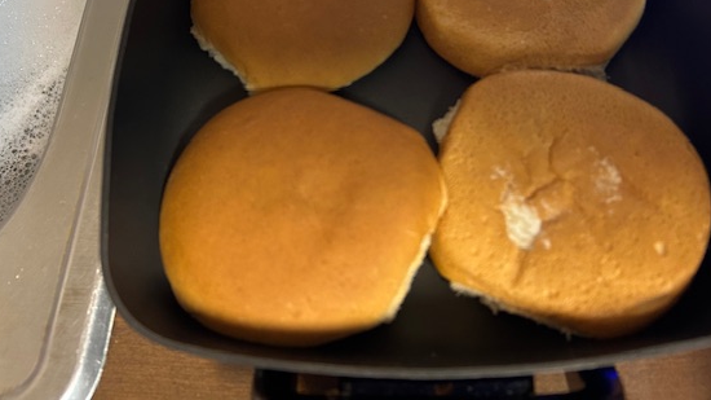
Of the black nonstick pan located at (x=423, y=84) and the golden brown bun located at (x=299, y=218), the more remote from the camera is the black nonstick pan.
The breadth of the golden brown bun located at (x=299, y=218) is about ten centimetres.
